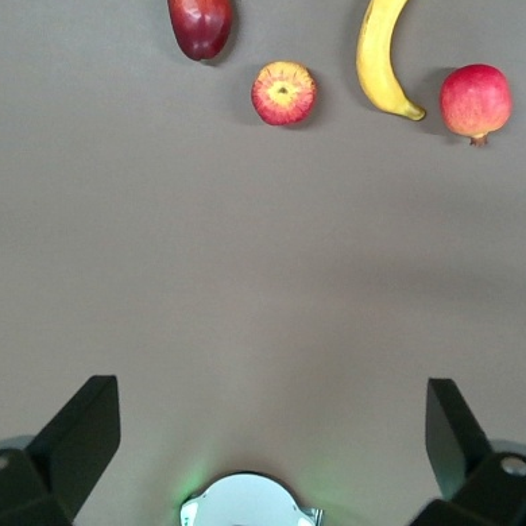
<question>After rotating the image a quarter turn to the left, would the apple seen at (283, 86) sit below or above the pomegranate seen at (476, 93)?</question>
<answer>below</answer>
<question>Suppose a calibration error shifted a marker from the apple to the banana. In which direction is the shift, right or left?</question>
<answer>right</answer>
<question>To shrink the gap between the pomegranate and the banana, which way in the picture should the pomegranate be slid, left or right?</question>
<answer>left</answer>
